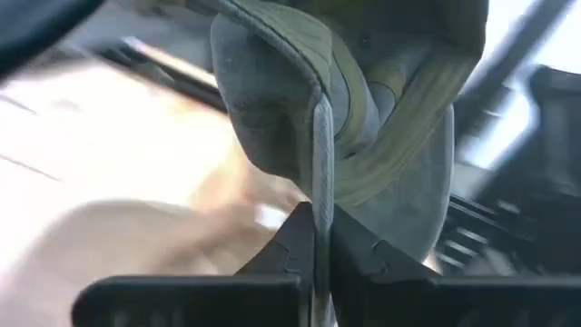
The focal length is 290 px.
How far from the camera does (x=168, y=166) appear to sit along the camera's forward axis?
0.421 metres

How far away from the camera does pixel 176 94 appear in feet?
2.025

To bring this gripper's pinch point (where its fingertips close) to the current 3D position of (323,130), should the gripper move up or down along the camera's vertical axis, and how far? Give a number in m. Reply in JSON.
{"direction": "up", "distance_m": 0.029}

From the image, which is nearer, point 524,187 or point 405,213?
point 405,213

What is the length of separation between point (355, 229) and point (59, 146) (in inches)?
16.79

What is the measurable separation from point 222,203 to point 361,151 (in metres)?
0.295

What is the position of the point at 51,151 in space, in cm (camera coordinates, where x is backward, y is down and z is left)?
(-35.6, -1.9, 29.5)

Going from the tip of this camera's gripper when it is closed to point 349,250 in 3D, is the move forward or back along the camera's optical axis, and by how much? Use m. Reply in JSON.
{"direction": "back", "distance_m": 0.039}

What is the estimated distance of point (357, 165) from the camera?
0.429 ft

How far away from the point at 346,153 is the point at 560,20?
2.054 feet

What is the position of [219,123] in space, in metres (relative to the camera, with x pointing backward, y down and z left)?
(-0.584, -0.085, 0.145)

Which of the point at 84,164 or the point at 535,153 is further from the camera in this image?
the point at 535,153

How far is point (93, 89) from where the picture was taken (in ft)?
1.662

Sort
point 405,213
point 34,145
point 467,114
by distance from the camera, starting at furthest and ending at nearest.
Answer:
1. point 467,114
2. point 34,145
3. point 405,213

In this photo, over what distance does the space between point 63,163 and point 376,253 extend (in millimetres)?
406

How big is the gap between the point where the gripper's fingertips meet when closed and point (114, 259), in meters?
0.232

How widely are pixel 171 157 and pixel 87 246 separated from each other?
0.688 feet

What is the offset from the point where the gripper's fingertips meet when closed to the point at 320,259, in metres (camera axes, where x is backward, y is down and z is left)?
(0.025, 0.008, 0.002)

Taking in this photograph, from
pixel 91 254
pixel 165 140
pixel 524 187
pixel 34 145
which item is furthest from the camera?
pixel 524 187

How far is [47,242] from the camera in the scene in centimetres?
23.1

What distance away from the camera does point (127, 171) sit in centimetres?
38.1

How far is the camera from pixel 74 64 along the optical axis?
0.542 metres

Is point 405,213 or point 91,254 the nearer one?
point 405,213

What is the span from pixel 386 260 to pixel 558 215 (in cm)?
76.1

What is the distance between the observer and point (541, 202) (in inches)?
24.12

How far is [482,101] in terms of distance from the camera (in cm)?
53.4

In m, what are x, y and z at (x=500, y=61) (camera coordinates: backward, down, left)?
(-0.526, -0.191, -0.376)
